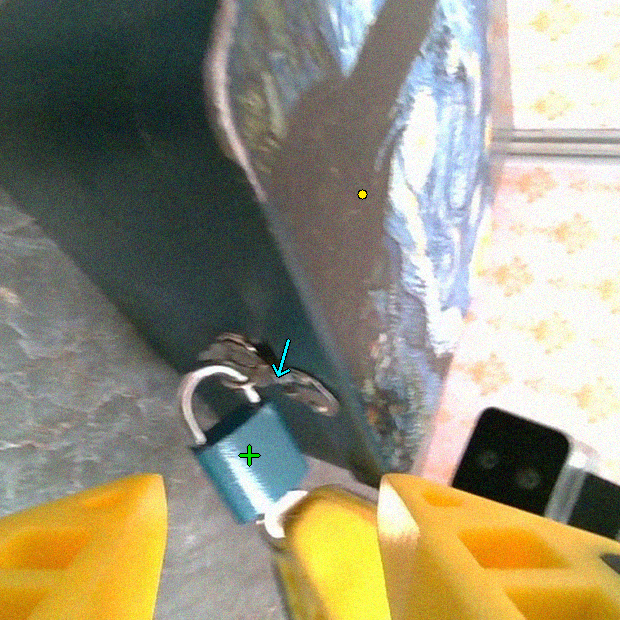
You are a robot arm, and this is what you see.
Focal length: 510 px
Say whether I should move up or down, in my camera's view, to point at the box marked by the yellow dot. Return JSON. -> {"result": "up"}
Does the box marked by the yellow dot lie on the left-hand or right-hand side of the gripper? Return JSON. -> {"result": "right"}
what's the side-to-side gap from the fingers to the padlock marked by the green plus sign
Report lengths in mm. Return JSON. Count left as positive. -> {"left_mm": 5}
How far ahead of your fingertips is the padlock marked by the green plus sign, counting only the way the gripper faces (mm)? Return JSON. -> {"result_mm": 29}
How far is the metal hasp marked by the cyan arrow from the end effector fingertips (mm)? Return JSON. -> {"result_mm": 32}
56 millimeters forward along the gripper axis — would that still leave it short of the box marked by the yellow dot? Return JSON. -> {"result": false}
